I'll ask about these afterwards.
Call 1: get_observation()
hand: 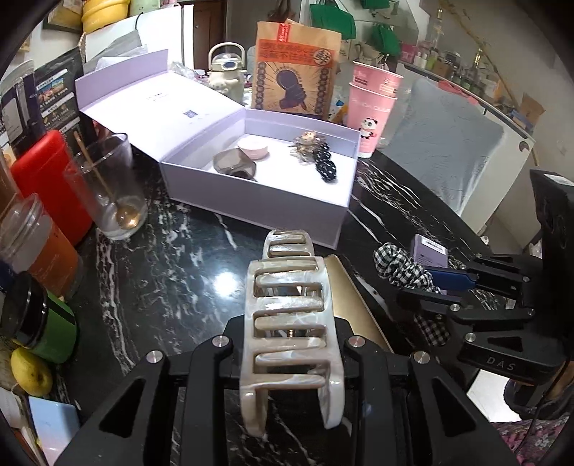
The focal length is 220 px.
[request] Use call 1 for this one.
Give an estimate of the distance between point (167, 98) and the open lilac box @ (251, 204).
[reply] 26.3 centimetres
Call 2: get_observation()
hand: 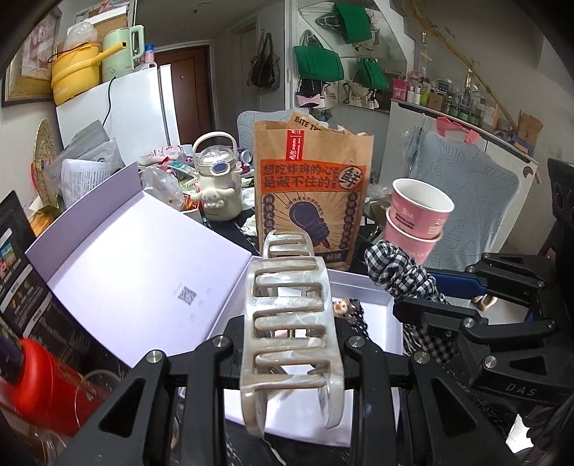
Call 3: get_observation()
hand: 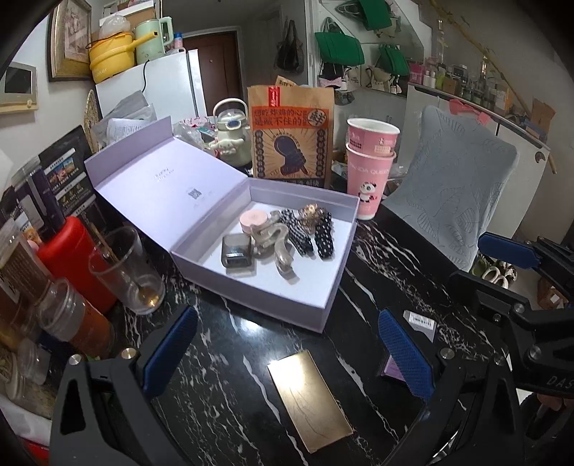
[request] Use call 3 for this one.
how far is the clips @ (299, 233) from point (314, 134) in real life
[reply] 18.8 centimetres
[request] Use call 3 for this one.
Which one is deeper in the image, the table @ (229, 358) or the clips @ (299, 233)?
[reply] The clips
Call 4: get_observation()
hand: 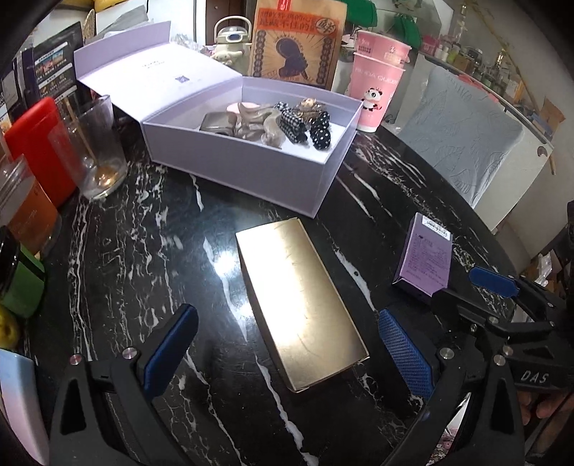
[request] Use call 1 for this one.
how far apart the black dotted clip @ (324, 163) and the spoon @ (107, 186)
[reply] 28.0 centimetres
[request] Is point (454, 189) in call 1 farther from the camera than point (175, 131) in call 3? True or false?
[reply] True
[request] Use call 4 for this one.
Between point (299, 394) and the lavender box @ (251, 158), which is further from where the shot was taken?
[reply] The lavender box @ (251, 158)
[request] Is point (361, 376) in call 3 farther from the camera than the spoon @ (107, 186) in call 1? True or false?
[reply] True
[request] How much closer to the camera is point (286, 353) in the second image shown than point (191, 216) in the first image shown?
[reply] 18.3 centimetres
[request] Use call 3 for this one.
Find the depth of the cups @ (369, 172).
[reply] 32.2 centimetres
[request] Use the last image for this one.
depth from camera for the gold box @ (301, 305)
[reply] 11.3 centimetres
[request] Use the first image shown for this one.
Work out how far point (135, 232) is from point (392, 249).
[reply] 27.7 centimetres
